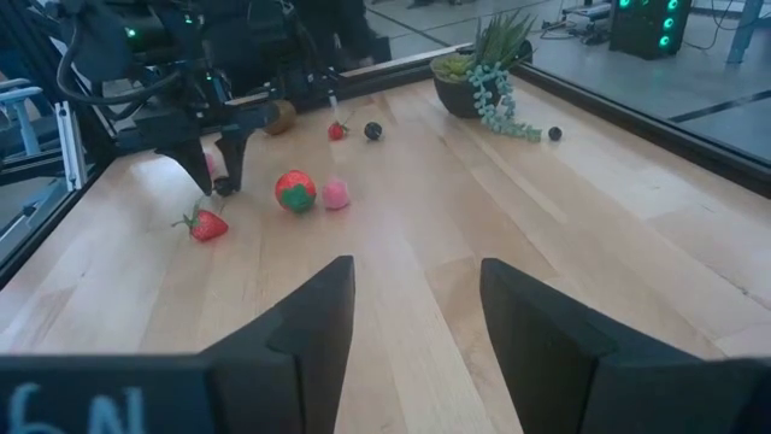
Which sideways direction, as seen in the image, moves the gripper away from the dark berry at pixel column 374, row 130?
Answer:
right
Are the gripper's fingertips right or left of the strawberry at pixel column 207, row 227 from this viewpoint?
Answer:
right
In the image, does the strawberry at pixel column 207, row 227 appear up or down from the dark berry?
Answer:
down
